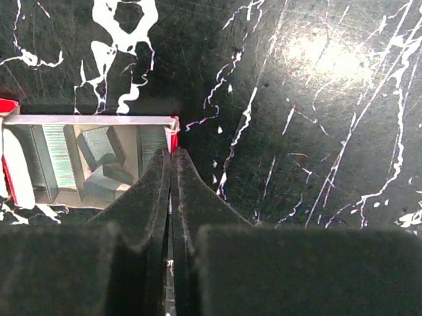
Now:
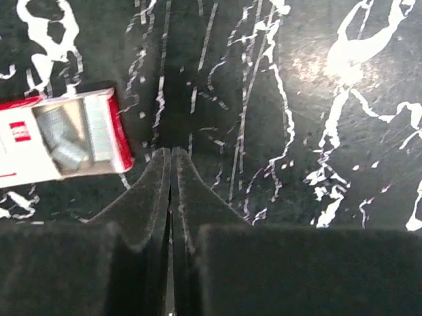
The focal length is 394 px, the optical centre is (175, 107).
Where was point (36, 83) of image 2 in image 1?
[91, 77]
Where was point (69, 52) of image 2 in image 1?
[141, 44]
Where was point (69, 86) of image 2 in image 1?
[133, 85]
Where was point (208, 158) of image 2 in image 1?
[289, 186]
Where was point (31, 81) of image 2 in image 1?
[83, 74]
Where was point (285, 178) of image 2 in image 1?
[374, 217]
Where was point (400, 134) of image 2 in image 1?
out of view
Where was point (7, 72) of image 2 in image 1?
[54, 59]
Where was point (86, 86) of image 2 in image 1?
[154, 88]
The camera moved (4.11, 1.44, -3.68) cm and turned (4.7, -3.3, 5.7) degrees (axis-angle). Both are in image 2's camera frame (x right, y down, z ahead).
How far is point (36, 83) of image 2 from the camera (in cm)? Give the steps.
Match in image 1: (91, 77)
Lens distortion: small
Without the rotation = (91, 77) rotated by (-4.7, 3.3, -5.7) degrees = (114, 117)
Shift in x = 114 - 36 = 78 px
Pixels from centre = 114 - 175 = -61 px
Depth = (focal length * move right - pixels from centre * move ahead) / shift = (394 * 4.11 - (-61) * (-3.68)) / 78 = (1619.34 - 224.48) / 78 = 1394.86 / 78 = 17.9 cm
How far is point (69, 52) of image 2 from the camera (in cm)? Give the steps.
Match in image 1: (141, 44)
Lens distortion: small
Without the rotation = (141, 44) rotated by (-4.7, 3.3, -5.7) degrees = (160, 79)
Shift in x = 160 - 69 = 91 px
Pixels from centre = 160 - 175 = -15 px
Depth = (focal length * move right - pixels from centre * move ahead) / shift = (394 * 4.11 - (-15) * (-3.68)) / 91 = (1619.34 - 55.2) / 91 = 1564.14 / 91 = 17.2 cm
